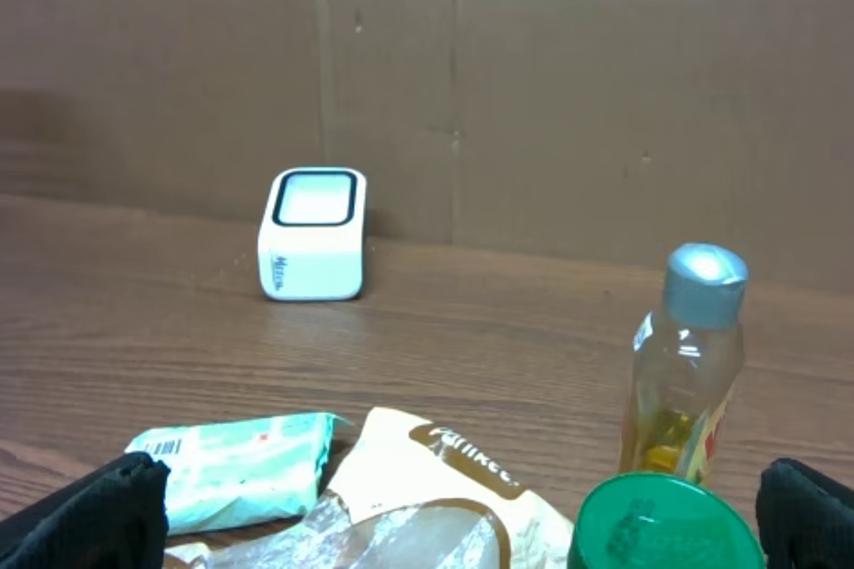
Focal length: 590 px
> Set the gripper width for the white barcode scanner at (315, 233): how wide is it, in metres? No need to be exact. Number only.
0.09
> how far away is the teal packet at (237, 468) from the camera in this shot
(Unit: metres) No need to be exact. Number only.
0.31
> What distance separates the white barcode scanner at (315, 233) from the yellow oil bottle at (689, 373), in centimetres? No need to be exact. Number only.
36
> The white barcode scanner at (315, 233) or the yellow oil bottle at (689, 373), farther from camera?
white barcode scanner
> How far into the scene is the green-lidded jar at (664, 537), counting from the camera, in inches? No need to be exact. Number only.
8
